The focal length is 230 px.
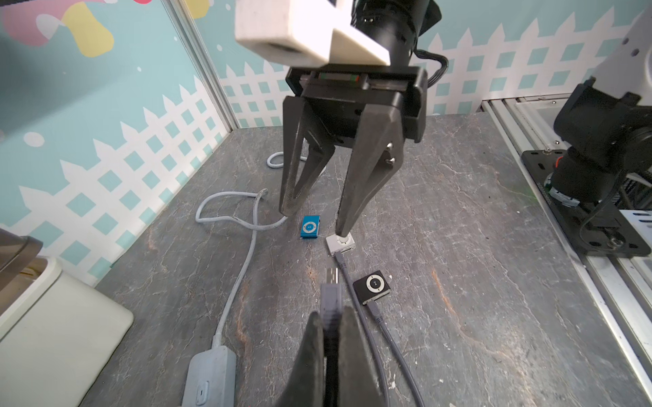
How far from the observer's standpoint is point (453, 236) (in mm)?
335

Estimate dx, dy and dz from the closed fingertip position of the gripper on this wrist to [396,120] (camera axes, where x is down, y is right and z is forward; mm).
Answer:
(-94, 41, 43)

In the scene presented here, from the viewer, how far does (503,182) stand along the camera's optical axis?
1.271 ft

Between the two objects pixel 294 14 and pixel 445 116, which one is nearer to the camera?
pixel 294 14

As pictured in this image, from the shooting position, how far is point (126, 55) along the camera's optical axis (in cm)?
46.9

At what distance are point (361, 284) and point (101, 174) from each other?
0.514m

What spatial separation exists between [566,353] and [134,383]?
0.477 meters

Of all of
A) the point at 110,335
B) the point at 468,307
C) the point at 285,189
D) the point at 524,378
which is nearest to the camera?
the point at 285,189

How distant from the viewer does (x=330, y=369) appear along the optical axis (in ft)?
0.234

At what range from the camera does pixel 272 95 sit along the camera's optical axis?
675mm

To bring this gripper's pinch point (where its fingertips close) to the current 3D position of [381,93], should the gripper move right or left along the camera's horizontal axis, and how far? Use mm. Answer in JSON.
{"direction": "right", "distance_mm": 32}

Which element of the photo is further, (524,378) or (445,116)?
(445,116)

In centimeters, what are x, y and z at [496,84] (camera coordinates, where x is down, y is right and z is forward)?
(-25.2, 39.9, 54.4)

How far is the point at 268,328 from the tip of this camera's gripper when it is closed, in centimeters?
23.8

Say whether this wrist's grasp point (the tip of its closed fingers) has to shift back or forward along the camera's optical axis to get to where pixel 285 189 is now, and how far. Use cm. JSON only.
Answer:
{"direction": "forward", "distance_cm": 6.9}

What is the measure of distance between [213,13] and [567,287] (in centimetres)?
82.5

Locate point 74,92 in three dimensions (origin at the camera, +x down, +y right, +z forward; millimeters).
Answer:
(-170, -443, 394)

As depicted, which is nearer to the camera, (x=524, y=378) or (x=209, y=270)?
(x=524, y=378)

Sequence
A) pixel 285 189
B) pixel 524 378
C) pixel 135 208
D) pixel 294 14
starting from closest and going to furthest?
pixel 294 14
pixel 285 189
pixel 524 378
pixel 135 208

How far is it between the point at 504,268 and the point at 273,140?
0.555 m

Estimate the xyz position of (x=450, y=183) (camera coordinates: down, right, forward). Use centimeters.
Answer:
(-2.3, 21.6, 40.8)

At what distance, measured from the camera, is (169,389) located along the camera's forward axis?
265 mm

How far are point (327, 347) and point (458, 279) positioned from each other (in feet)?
0.904

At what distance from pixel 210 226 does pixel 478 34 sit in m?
0.667

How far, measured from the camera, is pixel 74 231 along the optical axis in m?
0.396

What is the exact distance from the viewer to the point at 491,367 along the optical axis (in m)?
0.229

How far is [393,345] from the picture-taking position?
0.251m
